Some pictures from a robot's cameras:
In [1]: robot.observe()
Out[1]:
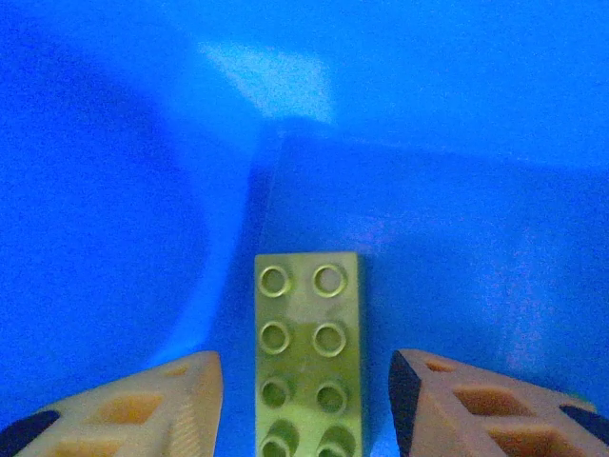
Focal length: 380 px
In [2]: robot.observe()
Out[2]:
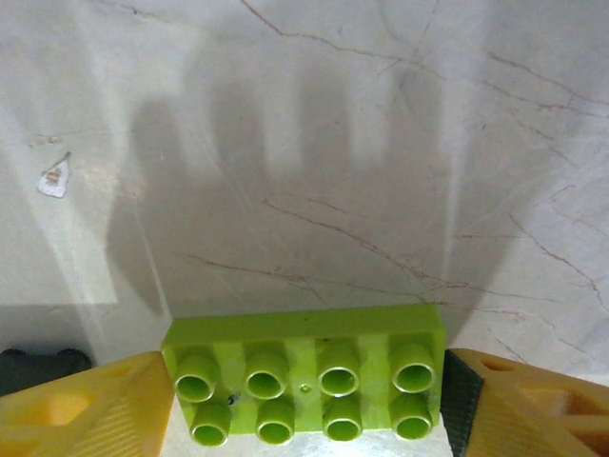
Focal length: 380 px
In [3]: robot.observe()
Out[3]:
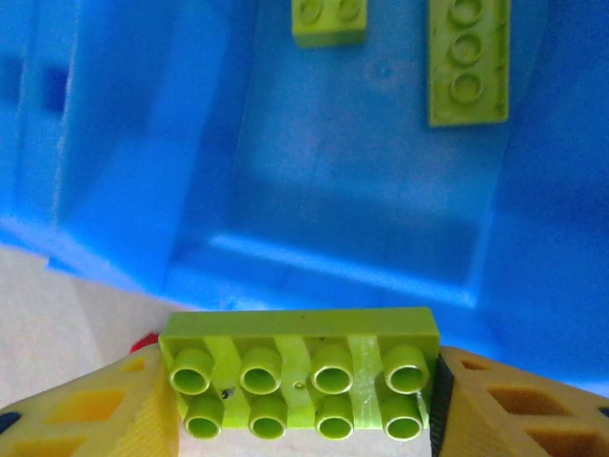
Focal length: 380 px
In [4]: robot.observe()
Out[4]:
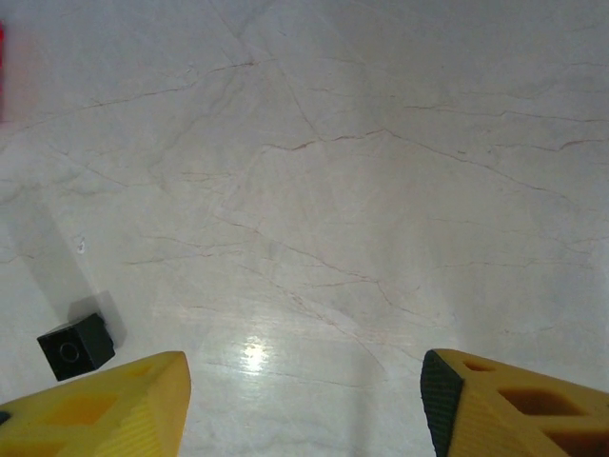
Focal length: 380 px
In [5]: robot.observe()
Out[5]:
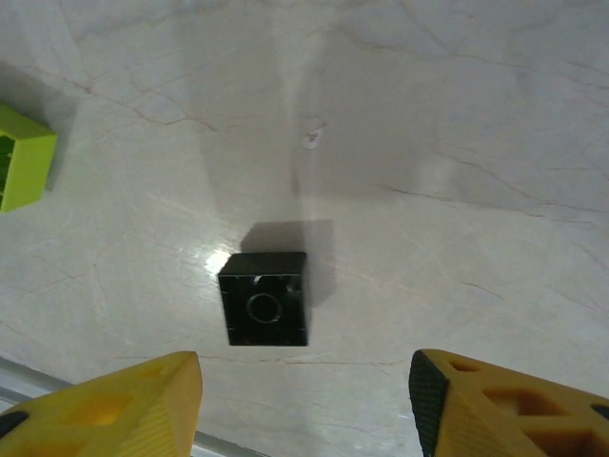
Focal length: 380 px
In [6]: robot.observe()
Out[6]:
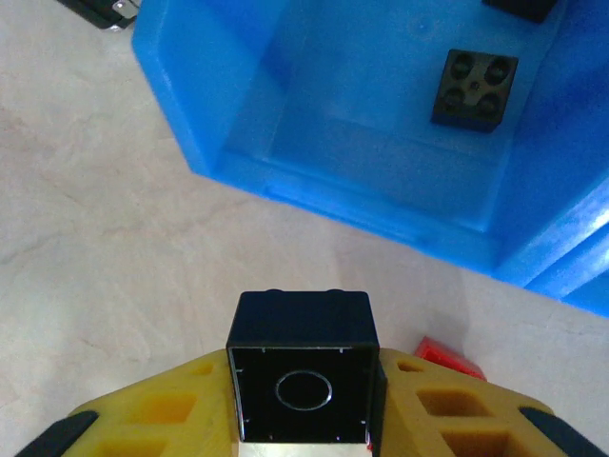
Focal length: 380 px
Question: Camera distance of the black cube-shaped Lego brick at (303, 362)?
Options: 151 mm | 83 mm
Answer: 83 mm

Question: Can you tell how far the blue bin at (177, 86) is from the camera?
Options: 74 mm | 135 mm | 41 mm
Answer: 135 mm

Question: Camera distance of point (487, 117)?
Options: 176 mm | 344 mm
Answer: 176 mm

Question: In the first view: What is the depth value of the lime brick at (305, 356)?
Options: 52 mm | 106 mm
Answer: 106 mm

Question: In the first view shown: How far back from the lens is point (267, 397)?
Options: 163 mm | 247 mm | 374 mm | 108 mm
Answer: 108 mm

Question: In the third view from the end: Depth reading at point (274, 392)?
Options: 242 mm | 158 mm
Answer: 242 mm

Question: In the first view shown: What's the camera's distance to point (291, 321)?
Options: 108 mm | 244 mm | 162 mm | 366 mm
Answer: 108 mm

